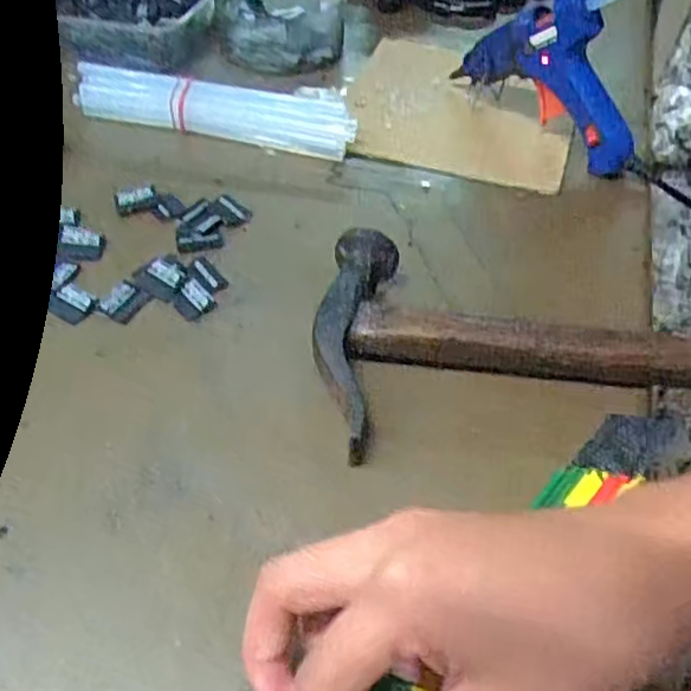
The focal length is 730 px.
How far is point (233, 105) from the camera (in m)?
0.464
